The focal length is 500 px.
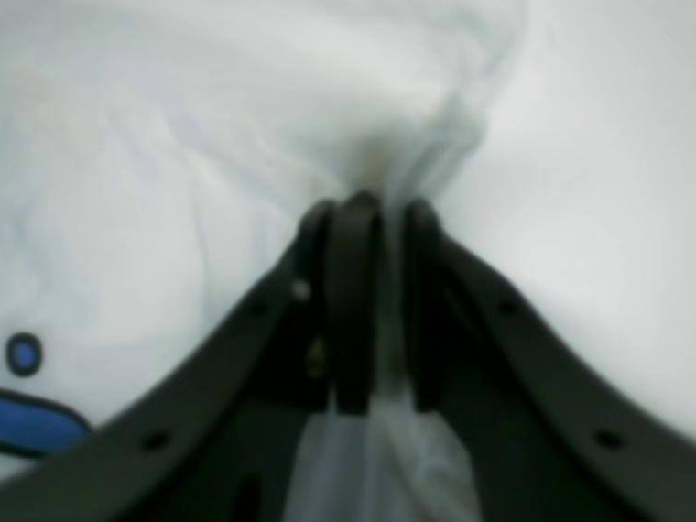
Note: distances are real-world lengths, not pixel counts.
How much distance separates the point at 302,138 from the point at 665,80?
8.5 cm

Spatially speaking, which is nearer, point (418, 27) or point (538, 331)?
point (538, 331)

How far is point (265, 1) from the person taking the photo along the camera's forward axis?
5.06 inches

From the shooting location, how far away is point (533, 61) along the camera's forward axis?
117 millimetres

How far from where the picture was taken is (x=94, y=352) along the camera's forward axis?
0.13 m

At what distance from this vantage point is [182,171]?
4.94 inches

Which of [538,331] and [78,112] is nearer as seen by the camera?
[538,331]

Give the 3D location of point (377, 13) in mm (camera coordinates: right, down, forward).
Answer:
(8, -61, 123)

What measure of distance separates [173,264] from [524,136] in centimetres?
9.2

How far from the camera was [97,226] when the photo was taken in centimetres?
13.0

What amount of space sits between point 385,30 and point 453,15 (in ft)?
0.06

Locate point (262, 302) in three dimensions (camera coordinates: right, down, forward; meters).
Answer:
(-0.015, 0.007, 0.089)

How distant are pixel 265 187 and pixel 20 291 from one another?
0.07 meters

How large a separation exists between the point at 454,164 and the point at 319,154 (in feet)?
0.10

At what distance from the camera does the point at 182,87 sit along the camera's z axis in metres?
0.13

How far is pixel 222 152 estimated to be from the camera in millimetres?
123

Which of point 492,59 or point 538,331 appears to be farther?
point 492,59

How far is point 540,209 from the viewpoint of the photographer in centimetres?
12.0

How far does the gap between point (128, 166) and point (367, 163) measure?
5.9 centimetres

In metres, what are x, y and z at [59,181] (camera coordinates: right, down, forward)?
(-0.072, -0.020, 0.131)

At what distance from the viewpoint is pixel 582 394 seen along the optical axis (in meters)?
0.06
